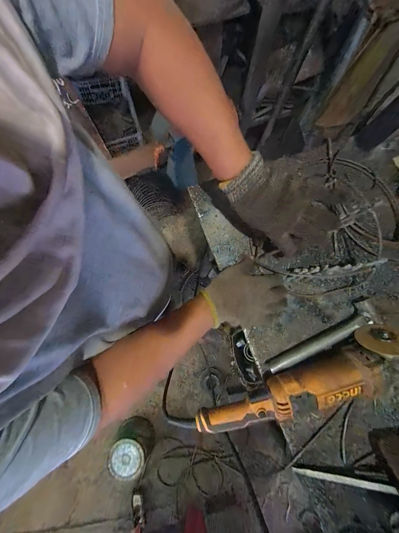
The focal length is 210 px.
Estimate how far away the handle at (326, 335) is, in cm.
39.6
